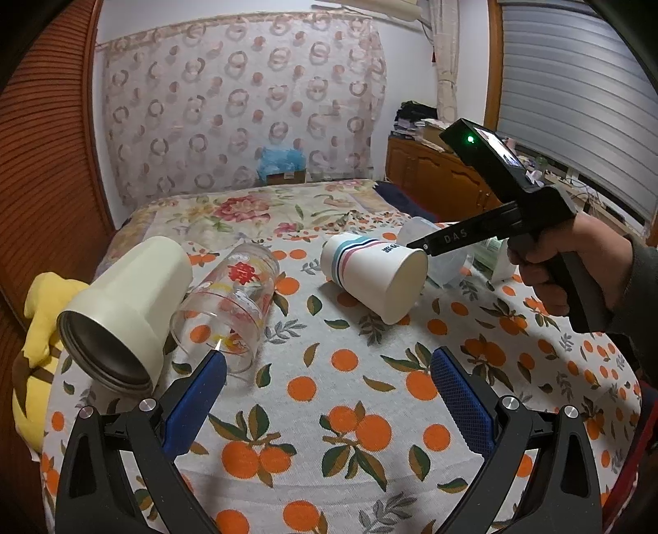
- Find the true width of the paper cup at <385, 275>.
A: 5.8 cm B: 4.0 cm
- A: 5.8 cm
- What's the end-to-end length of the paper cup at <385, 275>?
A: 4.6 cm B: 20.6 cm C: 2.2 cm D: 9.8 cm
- D: 9.8 cm
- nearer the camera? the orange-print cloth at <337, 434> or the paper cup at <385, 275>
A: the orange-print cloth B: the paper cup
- A: the orange-print cloth
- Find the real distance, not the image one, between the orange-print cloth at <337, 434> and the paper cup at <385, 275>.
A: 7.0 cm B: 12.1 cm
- B: 12.1 cm
